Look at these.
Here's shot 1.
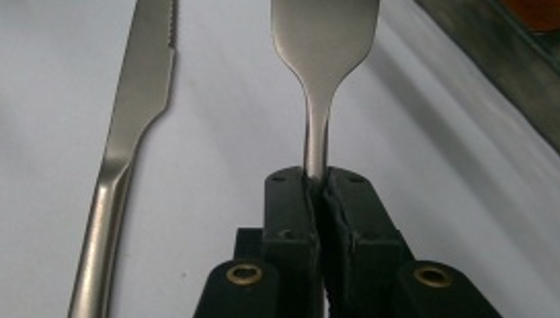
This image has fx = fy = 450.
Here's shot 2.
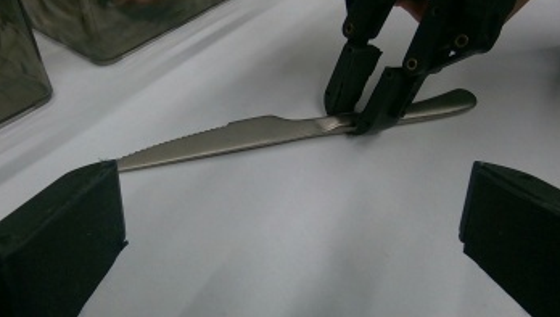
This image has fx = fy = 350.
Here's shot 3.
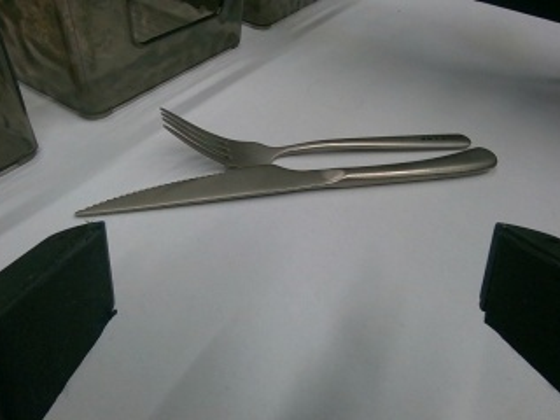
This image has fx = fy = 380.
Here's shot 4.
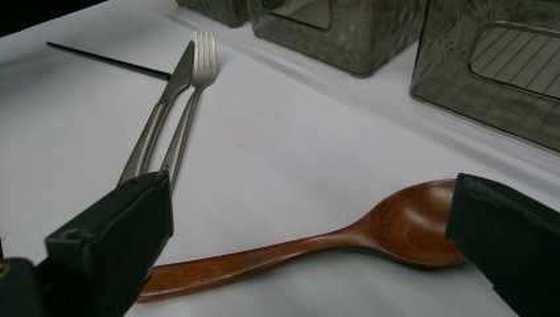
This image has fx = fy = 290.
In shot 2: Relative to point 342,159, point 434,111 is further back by 34 mm.
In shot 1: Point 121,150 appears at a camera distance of 167 mm.
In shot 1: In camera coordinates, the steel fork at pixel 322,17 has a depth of 97 mm.
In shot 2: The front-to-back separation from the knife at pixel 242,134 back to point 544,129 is 48 mm.
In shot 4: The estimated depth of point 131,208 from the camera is 65 mm.
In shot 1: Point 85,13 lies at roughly 187 mm from the camera.
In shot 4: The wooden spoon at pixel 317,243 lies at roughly 138 mm from the camera.
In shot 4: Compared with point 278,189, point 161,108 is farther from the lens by 71 mm.
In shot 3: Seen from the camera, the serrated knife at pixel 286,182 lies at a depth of 193 mm.
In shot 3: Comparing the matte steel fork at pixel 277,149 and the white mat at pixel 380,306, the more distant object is the matte steel fork.
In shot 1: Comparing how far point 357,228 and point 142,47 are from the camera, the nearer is point 357,228.
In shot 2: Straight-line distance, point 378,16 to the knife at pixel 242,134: 92 mm.
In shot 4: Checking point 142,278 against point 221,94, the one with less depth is point 142,278.
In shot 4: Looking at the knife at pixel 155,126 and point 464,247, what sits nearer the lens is point 464,247.
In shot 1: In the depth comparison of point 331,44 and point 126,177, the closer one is point 331,44.
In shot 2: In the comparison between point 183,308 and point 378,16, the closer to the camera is point 183,308.
